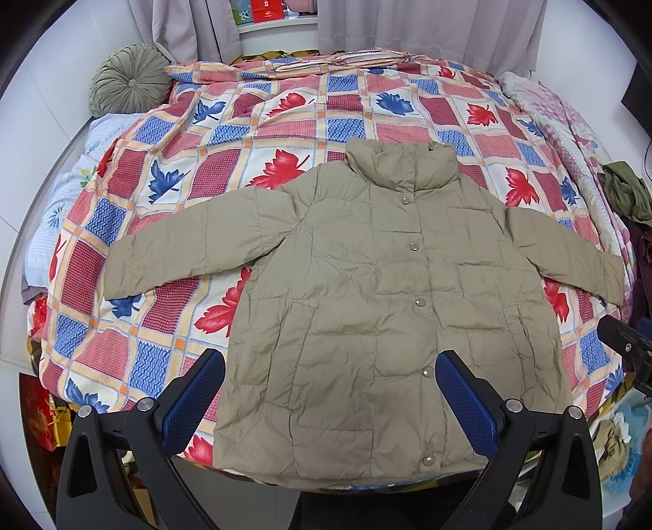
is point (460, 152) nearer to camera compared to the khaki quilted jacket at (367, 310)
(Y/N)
N
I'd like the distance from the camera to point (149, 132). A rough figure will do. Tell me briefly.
Depth: 18 inches.
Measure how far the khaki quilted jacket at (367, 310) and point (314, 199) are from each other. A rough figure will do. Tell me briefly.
The distance is about 9 inches.
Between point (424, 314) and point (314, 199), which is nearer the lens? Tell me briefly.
Point (424, 314) is in front.
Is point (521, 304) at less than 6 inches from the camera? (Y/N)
N
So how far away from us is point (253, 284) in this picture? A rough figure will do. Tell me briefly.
Point (253, 284) sits about 15 inches away.
